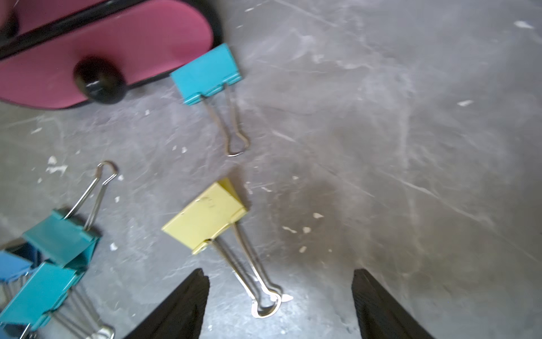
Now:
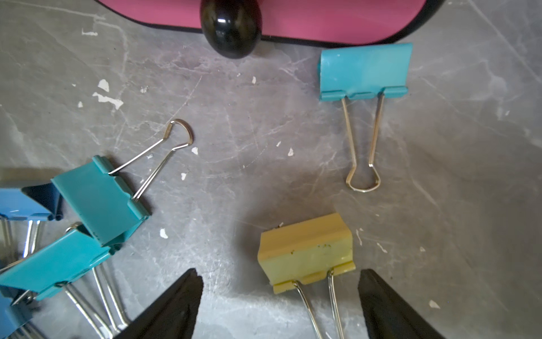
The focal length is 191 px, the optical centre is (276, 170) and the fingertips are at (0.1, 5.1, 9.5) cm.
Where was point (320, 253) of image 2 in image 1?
[206, 207]
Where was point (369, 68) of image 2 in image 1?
[206, 71]
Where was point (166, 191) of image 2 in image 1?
[108, 215]
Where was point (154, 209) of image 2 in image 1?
[103, 232]
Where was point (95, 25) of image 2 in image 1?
[38, 123]
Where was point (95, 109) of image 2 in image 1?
[50, 179]
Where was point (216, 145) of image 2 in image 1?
[134, 167]
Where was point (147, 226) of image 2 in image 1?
[101, 246]
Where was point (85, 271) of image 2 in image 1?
[63, 296]
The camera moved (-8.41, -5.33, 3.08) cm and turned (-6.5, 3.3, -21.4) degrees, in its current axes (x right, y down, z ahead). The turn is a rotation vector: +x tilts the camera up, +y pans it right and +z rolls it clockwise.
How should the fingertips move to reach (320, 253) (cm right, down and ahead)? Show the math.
Match in image 1: (206, 207)
Lens distortion: small
With the camera's turn undone = (206, 207) rotated by (6.5, -3.3, 21.4) degrees = (189, 156)
Parallax in x = 189 − 320 = -131 px
Pixels from centre = 189 − 276 = -87 px
Depth = (focal length × move right − pixels from centre × move ahead) ÷ parallax = (191 × (-8.41) − (-87) × 3.08) ÷ (-131) = (-1606.31 − (-267.96)) ÷ (-131) = -1338.35 ÷ (-131) = 10.2 cm
Right of the camera ≈ 2.3 cm
Down from the camera ≈ 4.2 cm
From the fingertips = (right, down, depth) − fingertips = (2.3, 4.2, 10.2) − (0.1, 5.1, 9.5) = (2.2, -0.9, 0.7) cm
Would the fingertips close on that exact spot? maybe
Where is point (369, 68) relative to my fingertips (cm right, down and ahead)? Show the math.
Match in image 1: (206, 71)
Lens distortion: small
With the camera's turn undone = (206, 71) rotated by (6.5, -3.3, 21.4) degrees = (237, 17)
Parallax in x = 237 − 369 = -132 px
Pixels from centre = 237 − 276 = -39 px
Depth = (focal length × move right − pixels from centre × move ahead) ÷ parallax = (191 × (-8.41) − (-39) × 3.08) ÷ (-132) = (-1606.31 − (-120.12)) ÷ (-132) = -1486.19 ÷ (-132) = 11.3 cm
Right of the camera ≈ 5.5 cm
Down from the camera ≈ -5.6 cm
From the fingertips = (right, down, depth) − fingertips = (5.5, -5.6, 11.3) − (0.1, 5.1, 9.5) = (5.4, -10.7, 1.8) cm
Would the fingertips close on that exact spot? no
